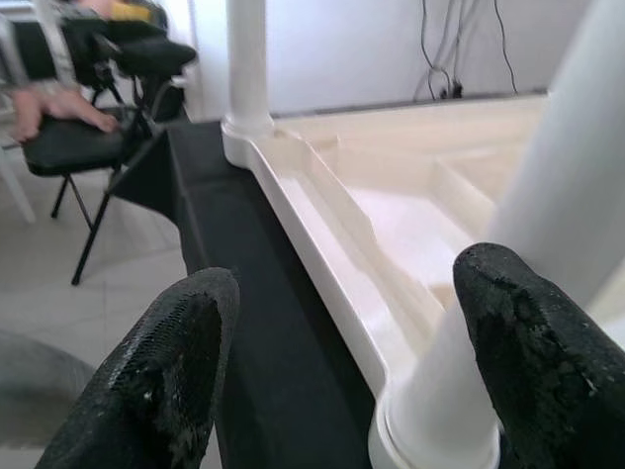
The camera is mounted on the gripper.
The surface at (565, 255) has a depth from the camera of 3.8 inches.
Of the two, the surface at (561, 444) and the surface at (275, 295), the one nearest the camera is the surface at (561, 444).
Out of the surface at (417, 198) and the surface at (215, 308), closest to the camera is the surface at (215, 308).
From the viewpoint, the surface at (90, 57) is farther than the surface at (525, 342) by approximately 11.2 inches.
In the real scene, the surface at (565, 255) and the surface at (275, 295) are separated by 7.8 inches, point to point.
